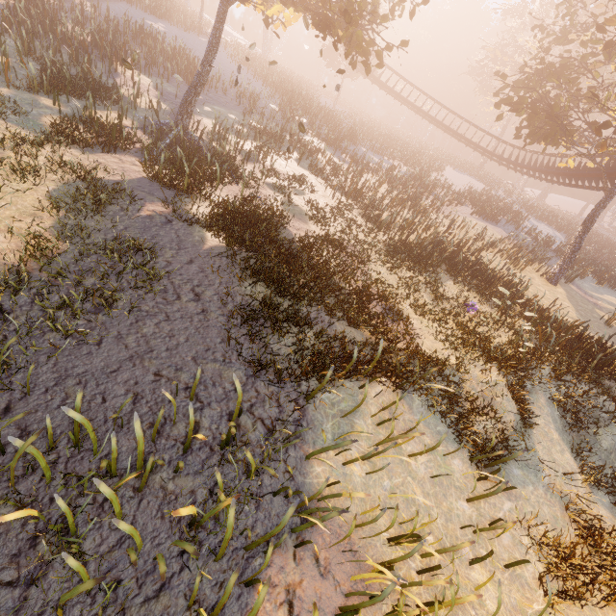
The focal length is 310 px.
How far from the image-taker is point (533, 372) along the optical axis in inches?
417

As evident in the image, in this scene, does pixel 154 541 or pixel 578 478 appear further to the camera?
pixel 578 478

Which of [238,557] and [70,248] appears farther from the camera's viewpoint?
[70,248]

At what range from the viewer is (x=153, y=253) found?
8.03 meters

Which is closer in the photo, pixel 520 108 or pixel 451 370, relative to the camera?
pixel 451 370

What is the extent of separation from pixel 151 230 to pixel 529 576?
39.4ft

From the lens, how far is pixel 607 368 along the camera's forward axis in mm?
12508

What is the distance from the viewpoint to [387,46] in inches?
486

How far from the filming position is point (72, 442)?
169 inches

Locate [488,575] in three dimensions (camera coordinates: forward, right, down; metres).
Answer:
(6.00, 3.52, 5.21)

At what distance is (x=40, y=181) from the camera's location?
27.3 feet

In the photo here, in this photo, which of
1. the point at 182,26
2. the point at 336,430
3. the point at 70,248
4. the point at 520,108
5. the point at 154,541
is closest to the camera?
the point at 154,541

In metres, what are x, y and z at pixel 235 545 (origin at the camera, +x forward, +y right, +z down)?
(4.12, -0.97, 3.17)

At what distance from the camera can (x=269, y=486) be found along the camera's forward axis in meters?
4.86

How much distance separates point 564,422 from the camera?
10.0m

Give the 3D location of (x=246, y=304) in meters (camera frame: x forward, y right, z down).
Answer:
(7.91, -1.57, -0.09)

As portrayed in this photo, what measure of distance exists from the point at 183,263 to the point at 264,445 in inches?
207

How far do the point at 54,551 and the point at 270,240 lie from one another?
883 cm

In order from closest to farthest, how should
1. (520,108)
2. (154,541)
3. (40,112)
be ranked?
1. (154,541)
2. (40,112)
3. (520,108)

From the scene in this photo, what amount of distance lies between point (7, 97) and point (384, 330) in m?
15.4

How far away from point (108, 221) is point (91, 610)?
8099 mm

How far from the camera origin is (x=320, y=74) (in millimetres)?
63781

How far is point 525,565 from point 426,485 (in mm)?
2395
